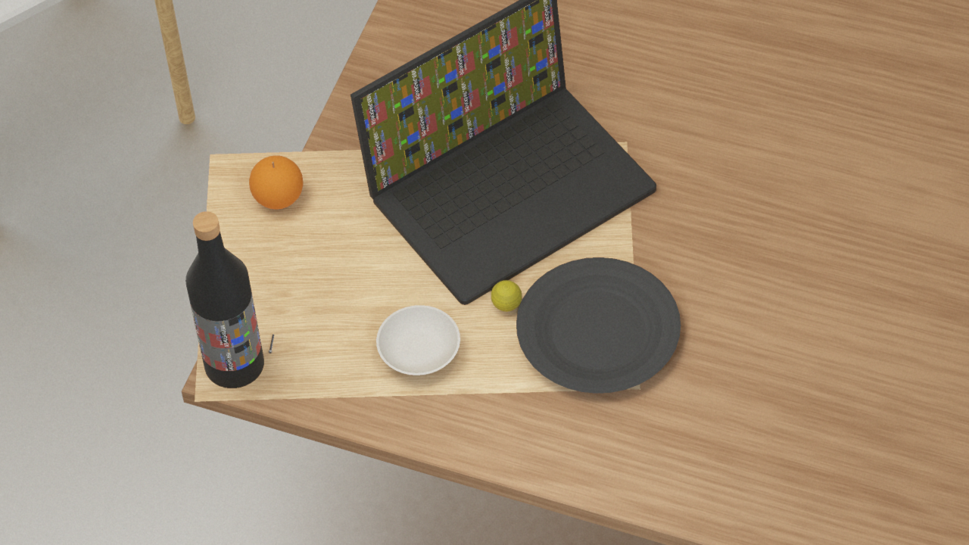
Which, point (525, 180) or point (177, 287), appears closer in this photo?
point (525, 180)

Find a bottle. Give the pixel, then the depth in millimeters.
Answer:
(223, 309), 3168 millimeters

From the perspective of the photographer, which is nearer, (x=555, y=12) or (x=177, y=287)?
(x=555, y=12)

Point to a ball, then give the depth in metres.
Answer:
[506,296], 3.333 metres

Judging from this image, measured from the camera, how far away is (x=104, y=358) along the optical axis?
420.3cm

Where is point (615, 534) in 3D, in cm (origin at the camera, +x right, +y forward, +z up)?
(19.7, 398.6, -39.6)

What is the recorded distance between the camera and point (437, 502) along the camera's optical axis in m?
4.030

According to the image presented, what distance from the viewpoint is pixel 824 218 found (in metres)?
3.431

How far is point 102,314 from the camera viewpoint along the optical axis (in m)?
4.253

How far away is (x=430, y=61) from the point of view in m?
3.359

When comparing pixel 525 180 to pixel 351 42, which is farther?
pixel 351 42

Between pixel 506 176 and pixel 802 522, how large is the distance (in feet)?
2.066

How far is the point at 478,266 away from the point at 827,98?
1.776 feet

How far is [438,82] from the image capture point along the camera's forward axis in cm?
339.3

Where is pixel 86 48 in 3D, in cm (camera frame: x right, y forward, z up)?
(-69.0, 457.8, 38.8)

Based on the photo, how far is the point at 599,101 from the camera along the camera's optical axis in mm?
3556

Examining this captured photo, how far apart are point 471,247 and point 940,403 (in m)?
0.630

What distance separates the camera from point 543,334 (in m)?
3.330

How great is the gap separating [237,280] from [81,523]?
3.285 feet
